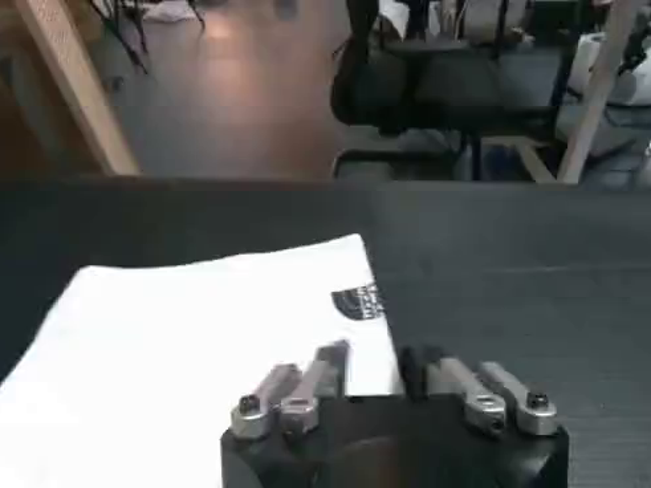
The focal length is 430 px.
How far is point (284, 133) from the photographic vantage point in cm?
214.3

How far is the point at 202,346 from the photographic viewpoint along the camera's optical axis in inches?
8.90

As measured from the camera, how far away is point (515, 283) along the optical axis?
0.245 metres

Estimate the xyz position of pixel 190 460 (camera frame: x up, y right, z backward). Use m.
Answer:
(-0.091, -0.057, -0.184)

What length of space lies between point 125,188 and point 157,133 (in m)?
2.065

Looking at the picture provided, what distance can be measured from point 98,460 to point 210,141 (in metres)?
2.076

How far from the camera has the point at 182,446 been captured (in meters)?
0.189

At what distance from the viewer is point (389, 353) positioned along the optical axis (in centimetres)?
21.2

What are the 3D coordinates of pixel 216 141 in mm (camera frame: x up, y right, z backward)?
(491, -517, -2123)

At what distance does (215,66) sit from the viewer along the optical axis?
286.1cm

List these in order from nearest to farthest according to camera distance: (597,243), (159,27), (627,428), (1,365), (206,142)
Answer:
(627,428), (1,365), (597,243), (206,142), (159,27)

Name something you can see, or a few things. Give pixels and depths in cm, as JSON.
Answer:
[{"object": "shirt", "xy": [184, 352], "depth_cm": 22.4}, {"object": "small dark logo", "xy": [355, 304], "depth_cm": 23.7}]

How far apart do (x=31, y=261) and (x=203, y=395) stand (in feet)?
0.536

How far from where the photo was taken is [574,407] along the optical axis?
188 millimetres

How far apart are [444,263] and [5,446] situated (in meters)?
0.233

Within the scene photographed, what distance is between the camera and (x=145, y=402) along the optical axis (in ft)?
0.673

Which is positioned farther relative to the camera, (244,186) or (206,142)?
(206,142)

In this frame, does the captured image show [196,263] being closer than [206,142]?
Yes
